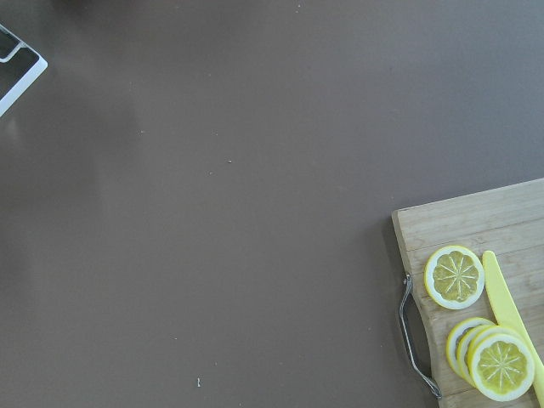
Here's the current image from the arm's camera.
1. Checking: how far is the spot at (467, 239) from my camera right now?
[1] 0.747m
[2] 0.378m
2
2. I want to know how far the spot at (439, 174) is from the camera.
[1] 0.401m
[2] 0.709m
1
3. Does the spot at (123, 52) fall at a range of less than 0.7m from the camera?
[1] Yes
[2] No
1
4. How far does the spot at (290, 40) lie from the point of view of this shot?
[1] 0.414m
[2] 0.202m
1
